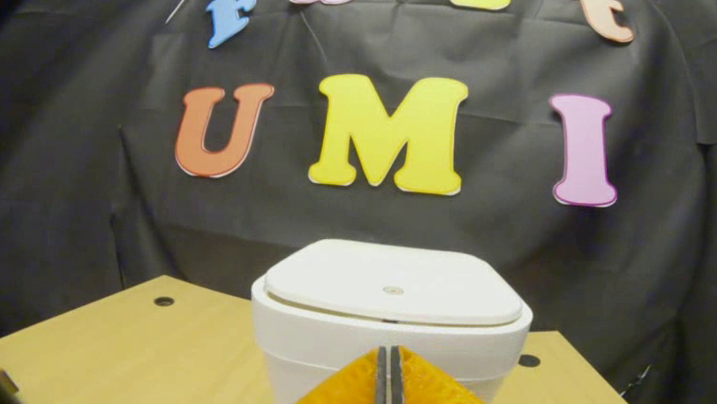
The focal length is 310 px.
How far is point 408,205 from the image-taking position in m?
0.670

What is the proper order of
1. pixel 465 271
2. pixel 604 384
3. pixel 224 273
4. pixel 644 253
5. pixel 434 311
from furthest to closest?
pixel 224 273 → pixel 644 253 → pixel 604 384 → pixel 465 271 → pixel 434 311

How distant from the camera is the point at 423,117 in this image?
2.132ft

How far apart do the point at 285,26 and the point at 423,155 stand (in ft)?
2.028

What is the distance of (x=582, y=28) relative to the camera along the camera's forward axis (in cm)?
52.3

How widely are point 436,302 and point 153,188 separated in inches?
36.80

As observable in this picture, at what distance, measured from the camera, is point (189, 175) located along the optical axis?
778mm

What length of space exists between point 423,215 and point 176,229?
70.6cm

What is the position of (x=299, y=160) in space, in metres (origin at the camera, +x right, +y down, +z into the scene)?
(-0.144, -0.114, 0.723)

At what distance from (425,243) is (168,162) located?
0.794 meters

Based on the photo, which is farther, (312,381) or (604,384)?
(604,384)

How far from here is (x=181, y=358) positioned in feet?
1.393

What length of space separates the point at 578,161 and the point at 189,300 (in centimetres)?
103.9

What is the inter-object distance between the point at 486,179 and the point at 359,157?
0.958ft

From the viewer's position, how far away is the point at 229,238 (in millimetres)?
745

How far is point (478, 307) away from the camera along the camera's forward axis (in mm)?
173

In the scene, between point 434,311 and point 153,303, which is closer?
point 434,311

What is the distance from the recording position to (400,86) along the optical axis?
2.193 feet

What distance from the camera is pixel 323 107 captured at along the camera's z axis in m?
0.712

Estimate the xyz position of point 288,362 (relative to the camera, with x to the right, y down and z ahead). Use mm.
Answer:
(-52, 124, 178)

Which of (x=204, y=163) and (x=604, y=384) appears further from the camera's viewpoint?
(x=204, y=163)

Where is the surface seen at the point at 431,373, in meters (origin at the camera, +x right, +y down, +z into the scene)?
(0.032, 0.091, 0.118)

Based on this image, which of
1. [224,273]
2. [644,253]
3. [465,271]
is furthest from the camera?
[224,273]
